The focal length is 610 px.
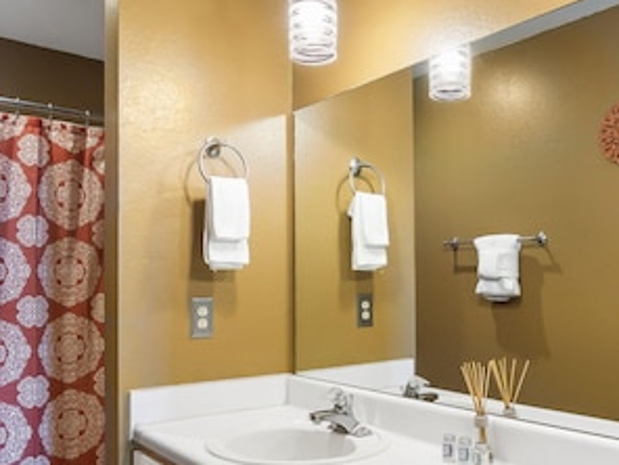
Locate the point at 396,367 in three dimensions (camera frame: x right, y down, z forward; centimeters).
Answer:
(26, 40, 177)

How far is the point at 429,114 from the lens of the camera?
1723 mm

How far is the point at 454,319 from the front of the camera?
1605 millimetres

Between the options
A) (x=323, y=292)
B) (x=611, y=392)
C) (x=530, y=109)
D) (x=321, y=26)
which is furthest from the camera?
(x=323, y=292)

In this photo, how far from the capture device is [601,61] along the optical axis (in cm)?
133

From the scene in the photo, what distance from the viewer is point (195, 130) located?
204cm

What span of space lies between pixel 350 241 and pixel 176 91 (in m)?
0.71

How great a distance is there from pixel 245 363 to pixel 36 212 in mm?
1232

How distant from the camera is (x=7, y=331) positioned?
8.56 feet

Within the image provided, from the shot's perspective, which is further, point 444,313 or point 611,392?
point 444,313

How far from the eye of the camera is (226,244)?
6.35 ft

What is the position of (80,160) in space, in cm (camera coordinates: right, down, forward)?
(-96, -29, 280)

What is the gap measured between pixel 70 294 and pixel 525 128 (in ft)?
6.71

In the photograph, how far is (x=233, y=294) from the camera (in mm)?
2065

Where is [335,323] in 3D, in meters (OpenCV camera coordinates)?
(0.09, 0.31, 2.03)

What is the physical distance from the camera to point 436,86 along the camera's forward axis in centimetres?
170

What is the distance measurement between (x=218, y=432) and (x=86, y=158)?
1531mm

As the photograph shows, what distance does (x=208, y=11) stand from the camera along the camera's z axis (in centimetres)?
210

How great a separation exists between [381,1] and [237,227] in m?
0.81

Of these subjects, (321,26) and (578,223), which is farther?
(321,26)

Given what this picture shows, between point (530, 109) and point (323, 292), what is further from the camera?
point (323, 292)

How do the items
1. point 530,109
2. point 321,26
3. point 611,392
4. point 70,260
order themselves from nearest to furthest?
point 611,392
point 530,109
point 321,26
point 70,260

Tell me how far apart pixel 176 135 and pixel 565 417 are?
1.40 meters
